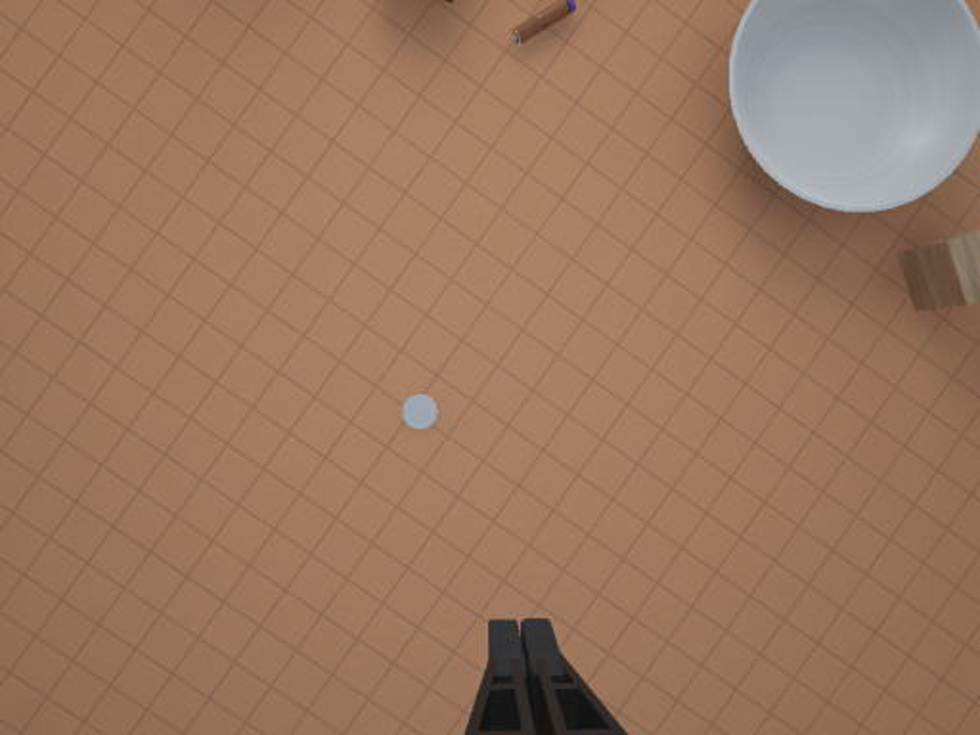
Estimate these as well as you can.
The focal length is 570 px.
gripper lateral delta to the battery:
0.036 metres to the right
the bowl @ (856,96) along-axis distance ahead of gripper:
0.256 metres
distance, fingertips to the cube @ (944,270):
0.388 metres
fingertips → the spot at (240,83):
0.394 metres
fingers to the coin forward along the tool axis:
0.264 metres
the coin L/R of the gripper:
left
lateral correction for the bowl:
right
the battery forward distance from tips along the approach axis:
0.248 metres
